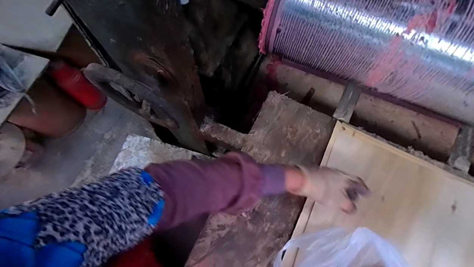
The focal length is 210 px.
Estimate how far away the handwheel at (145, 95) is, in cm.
36.9
